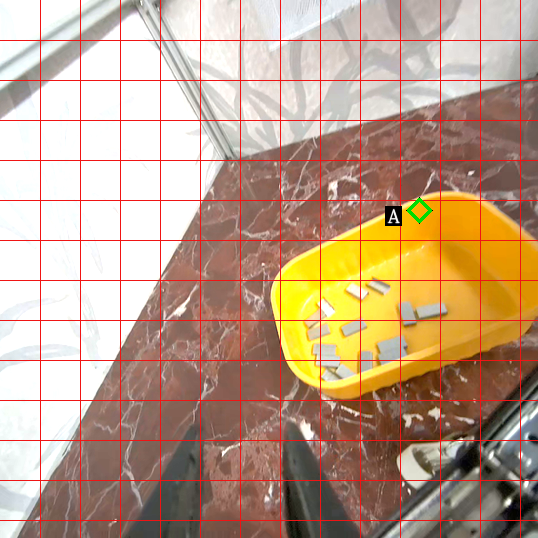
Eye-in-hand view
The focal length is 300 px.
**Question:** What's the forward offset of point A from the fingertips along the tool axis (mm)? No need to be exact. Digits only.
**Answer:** 280

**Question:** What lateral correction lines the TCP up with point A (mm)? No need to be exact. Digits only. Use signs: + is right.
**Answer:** 211

